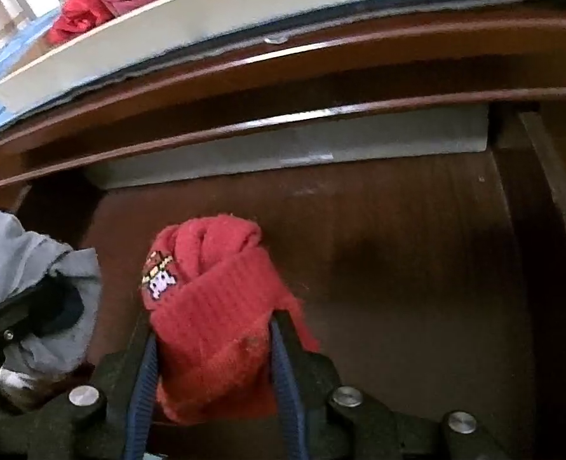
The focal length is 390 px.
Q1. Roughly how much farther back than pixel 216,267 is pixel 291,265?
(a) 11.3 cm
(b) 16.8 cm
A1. b

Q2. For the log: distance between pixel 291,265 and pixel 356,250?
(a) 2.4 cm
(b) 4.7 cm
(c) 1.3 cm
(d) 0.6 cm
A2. b

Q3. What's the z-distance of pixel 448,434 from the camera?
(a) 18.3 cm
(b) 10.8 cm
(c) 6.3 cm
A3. c

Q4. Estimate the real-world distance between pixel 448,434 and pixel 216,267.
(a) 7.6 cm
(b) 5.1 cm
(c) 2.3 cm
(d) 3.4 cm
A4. a

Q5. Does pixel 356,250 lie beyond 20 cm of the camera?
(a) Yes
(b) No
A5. a

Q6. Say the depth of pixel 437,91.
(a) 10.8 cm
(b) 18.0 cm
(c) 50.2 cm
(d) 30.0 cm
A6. b

